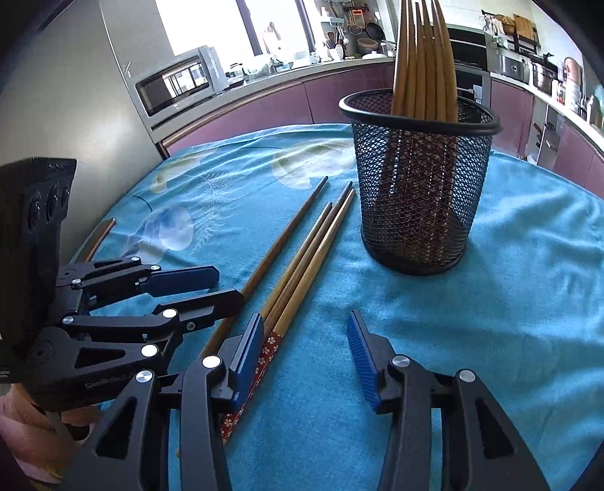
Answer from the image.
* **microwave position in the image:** <177, 81>
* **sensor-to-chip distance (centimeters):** not in this picture
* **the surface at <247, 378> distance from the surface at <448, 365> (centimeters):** 9.9
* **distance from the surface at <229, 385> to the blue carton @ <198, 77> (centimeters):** no blue carton visible
